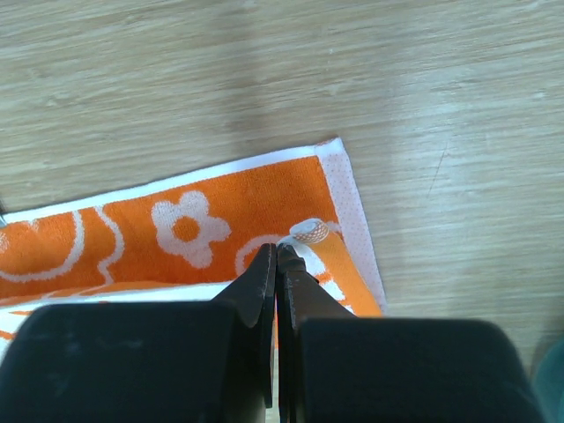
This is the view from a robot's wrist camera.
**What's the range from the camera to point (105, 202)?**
0.219 m.

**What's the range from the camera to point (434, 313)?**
0.229 m.

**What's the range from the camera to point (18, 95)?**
0.199 m.

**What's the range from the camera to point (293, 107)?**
0.187 m.

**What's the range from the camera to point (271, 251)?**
0.133 m.

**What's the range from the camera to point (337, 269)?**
0.201 m.

